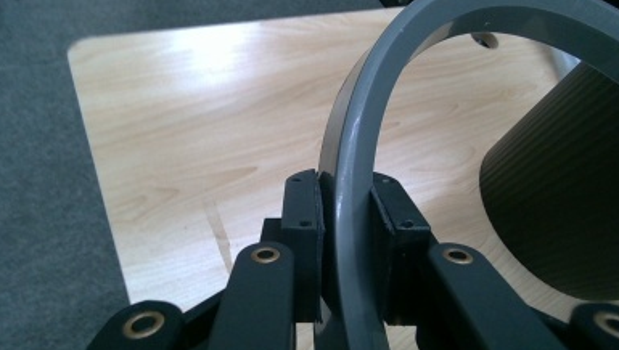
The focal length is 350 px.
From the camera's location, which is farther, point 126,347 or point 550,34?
point 550,34

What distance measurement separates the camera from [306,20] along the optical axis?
1.494 ft

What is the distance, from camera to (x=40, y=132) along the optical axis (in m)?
0.983

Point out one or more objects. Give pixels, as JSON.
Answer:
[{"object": "ring", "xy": [354, 187]}]

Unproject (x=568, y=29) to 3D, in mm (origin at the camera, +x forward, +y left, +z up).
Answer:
(145, -108, 61)

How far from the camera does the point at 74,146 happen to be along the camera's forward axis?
98.4 centimetres

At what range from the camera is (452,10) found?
119 mm

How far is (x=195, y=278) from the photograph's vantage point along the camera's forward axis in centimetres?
26.2

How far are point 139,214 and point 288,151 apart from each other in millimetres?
143

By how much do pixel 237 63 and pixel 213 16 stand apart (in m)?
1.178

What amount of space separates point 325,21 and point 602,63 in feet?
1.173

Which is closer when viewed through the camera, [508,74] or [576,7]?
[576,7]

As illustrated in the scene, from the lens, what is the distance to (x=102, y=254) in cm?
85.7

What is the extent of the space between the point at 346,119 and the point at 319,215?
1.09 inches

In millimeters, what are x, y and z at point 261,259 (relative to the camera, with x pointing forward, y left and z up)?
(69, 9, -17)

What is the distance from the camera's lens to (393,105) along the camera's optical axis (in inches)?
16.18

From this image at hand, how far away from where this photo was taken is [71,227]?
0.873 metres

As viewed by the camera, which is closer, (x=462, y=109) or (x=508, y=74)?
(x=462, y=109)
